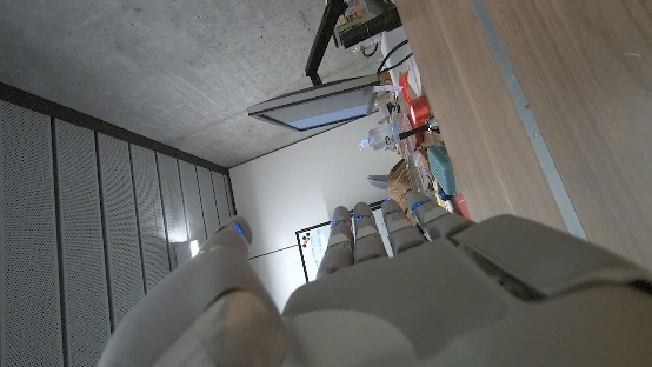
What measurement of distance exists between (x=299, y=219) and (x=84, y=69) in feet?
5.640

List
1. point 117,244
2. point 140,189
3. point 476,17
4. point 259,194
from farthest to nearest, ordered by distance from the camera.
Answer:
1. point 259,194
2. point 140,189
3. point 117,244
4. point 476,17

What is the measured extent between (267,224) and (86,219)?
1.373 m

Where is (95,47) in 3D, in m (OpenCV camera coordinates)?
(-1.010, -0.546, 1.127)

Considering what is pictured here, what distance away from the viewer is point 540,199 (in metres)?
0.268

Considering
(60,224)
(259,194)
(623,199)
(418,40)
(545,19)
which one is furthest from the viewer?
(259,194)

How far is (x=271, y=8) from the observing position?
1168 mm

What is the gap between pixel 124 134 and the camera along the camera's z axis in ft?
5.449

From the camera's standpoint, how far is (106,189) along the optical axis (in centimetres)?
147.5

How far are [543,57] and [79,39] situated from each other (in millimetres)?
1550

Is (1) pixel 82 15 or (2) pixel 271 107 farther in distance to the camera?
(1) pixel 82 15

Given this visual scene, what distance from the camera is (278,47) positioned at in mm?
1380

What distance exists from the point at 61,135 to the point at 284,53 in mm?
1243

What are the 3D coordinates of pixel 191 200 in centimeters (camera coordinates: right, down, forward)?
(-109.1, 12.8, 206.0)

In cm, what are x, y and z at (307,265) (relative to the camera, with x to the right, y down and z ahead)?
(-16.9, 67.7, 231.1)

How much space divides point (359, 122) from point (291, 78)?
0.939m

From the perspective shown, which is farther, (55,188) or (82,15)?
(55,188)

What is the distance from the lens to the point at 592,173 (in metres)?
0.193

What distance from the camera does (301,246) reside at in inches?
91.84

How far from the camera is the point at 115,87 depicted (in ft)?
4.434

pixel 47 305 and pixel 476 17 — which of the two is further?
pixel 47 305

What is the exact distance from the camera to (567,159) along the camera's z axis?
0.702 feet

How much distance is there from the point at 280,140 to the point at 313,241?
896 millimetres
